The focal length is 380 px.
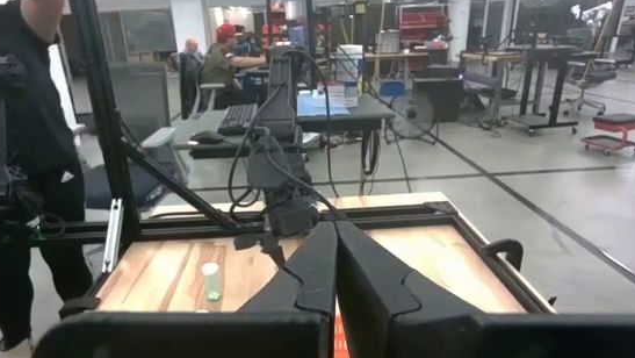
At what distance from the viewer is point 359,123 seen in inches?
53.54

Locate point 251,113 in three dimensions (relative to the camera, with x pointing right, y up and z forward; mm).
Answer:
(-284, 280, 1600)

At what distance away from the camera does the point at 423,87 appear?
4.469 metres

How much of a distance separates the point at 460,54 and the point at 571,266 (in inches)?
115.78

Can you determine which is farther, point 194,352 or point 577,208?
point 577,208

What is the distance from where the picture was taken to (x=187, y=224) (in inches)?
34.05

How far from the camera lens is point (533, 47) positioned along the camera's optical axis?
4151 mm

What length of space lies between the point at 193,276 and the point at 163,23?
4215 millimetres

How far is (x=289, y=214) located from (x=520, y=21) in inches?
180.30

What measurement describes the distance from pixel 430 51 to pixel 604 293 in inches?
121.00

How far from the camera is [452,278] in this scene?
2.277 ft

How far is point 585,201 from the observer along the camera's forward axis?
293.9cm

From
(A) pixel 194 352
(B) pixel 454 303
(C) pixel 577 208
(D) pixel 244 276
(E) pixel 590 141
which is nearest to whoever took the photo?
(A) pixel 194 352

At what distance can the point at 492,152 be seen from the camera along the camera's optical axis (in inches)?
157.04

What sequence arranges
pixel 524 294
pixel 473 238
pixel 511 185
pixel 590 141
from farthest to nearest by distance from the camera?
pixel 590 141
pixel 511 185
pixel 473 238
pixel 524 294

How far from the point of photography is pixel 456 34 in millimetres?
4373

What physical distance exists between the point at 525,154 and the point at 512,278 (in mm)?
3769

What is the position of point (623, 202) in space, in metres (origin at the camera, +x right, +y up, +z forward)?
(2.278, -0.176, 2.907)

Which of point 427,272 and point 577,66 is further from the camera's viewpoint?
point 577,66

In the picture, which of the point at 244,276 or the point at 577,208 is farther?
the point at 577,208

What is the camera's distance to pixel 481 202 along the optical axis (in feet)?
9.670

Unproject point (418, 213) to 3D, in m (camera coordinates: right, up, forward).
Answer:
(0.237, -0.080, 0.906)

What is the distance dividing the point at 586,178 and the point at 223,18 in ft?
12.954
